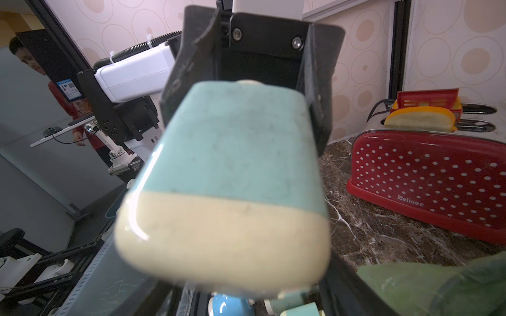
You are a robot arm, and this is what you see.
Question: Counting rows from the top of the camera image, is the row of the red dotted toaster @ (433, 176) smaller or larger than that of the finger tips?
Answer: smaller

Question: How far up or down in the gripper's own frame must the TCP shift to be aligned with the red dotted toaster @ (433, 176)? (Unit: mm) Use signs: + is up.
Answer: -86

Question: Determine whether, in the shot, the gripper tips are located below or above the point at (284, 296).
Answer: above

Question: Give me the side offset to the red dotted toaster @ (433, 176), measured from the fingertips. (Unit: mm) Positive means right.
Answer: +331

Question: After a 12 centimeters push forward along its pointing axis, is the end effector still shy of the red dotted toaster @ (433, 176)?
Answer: yes

